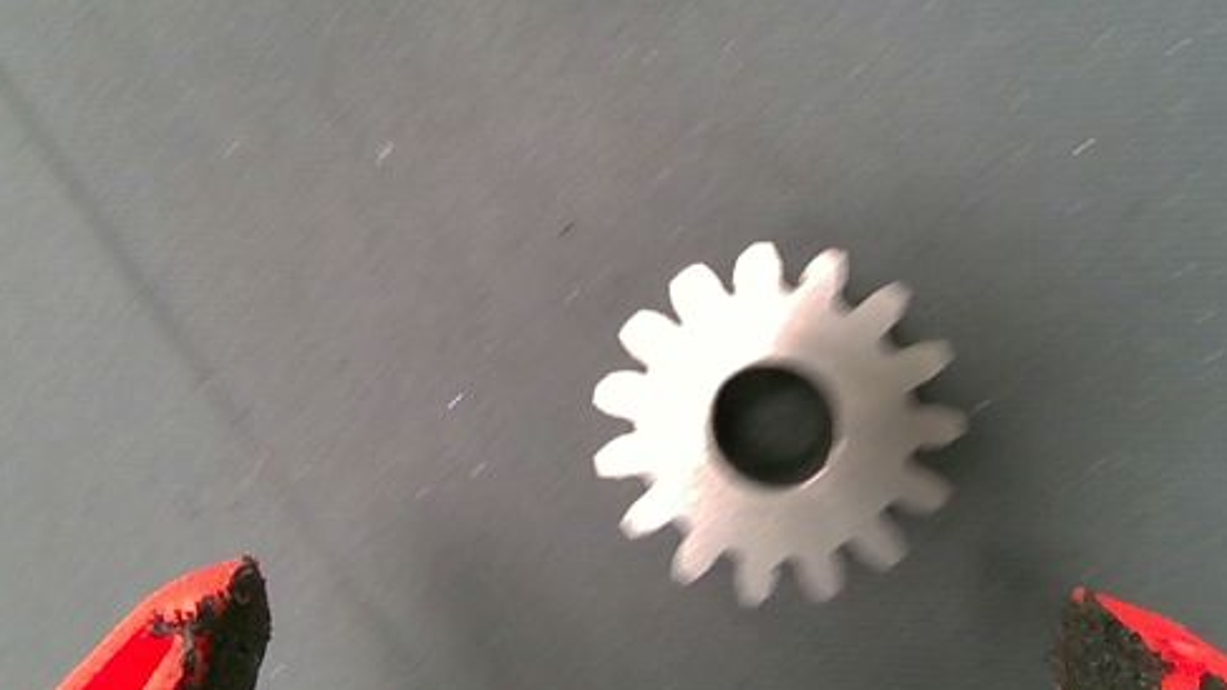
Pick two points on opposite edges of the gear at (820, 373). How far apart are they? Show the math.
True size ≈ 3.7 cm
Opposite edges: (682, 534), (896, 286)
Size in the image = √((896 - 682)² + (534 - 286)²) = 328 px
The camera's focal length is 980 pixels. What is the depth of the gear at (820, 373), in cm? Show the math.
Depth = focal length · true size / size in the image = 980 · 3.7 / 328 = 11.1 cm
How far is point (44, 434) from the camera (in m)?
0.151
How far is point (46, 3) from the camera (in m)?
0.150
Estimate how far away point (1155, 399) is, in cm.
12.5
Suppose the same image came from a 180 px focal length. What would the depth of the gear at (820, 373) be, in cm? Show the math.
Depth = focal length · true size / size in the image = 180 · 3.7 / 328 = 2.0 cm
